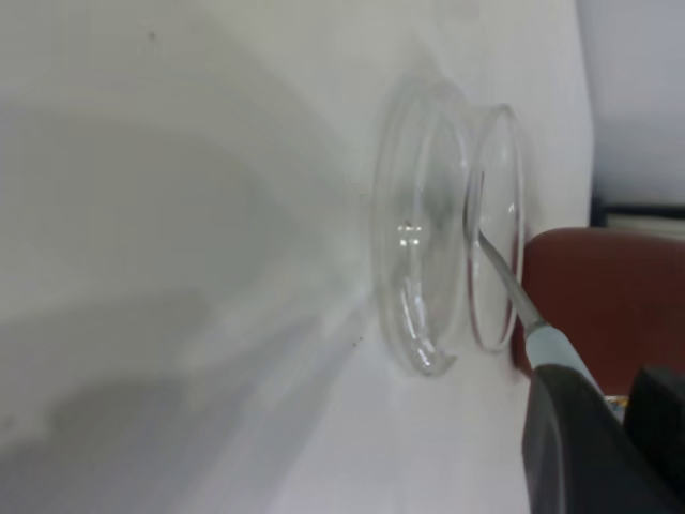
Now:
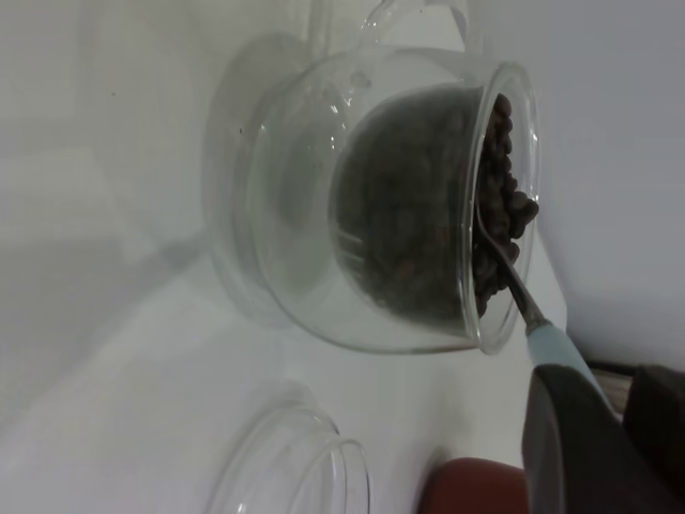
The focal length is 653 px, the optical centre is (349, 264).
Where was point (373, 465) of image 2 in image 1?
[486, 207]
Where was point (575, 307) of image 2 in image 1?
[598, 135]
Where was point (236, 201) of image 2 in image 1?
out of view
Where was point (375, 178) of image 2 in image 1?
out of view
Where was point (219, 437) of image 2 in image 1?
[382, 80]
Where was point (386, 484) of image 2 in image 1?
[495, 236]
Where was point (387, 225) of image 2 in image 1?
out of view
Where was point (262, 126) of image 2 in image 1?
out of view
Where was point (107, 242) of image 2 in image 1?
out of view
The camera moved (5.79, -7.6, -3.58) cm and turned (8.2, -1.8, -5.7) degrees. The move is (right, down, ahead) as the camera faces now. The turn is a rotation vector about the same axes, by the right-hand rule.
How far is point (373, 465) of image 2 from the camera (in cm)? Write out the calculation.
Match in image 1: (486, 207)
Lens distortion: small
With the camera's turn undone = (486, 207) rotated by (-8.2, 1.8, 5.7) degrees = (508, 315)
Parallax in y = 315 - 465 = -150 px
Pixels from centre = 315 - 264 = 51 px
Depth = (focal length * move down - pixels from centre * move ahead) / parallax = (653 * (-7.6) - 51 * (-3.58)) / (-150) = (-4962.8 - (-182.58)) / (-150) = -4780.22 / (-150) = 31.9 cm
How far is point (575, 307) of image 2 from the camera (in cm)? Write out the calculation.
Match in image 1: (598, 135)
Lens distortion: small
With the camera's turn undone = (598, 135) rotated by (-8.2, 1.8, 5.7) degrees = (625, 255)
Parallax in y = 255 - 307 = -52 px
Pixels from centre = 255 - 264 = -9 px
Depth = (focal length * move down - pixels from centre * move ahead) / parallax = (653 * (-7.6) - (-9) * (-3.58)) / (-52) = (-4962.8 - 32.22) / (-52) = -4995.02 / (-52) = 96.1 cm
